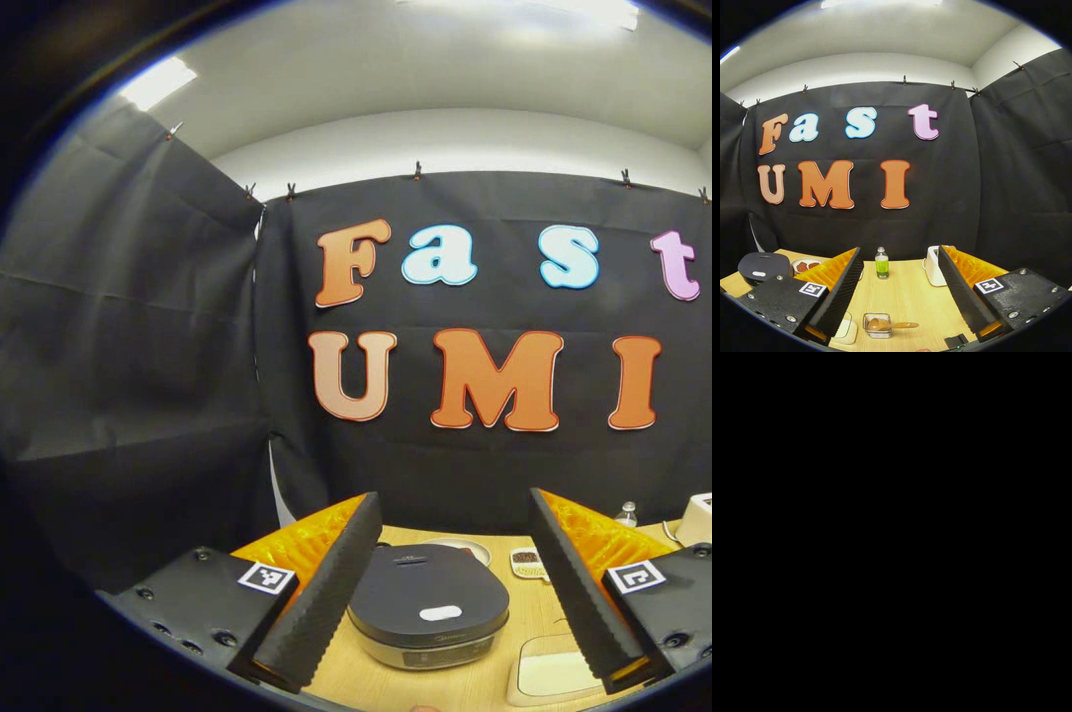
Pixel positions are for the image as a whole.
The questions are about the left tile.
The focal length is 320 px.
[request] Which is farther out, the surface at (502, 276) or the surface at (367, 137)?
[reply] surface at (367, 137)
[request] Given 200 cm, is the surface at (340, 238) nearer the camera than that?
[reply] yes
[request] Tell me the distance from the viewpoint to the surface at (409, 430). Measure in centimeters. Leave out the unit.
[reply] 90.9
[request] Work out how far the surface at (542, 584) is from the camera's viewpoint. Measure in centimeters. Leave out the unit.
[reply] 42.6
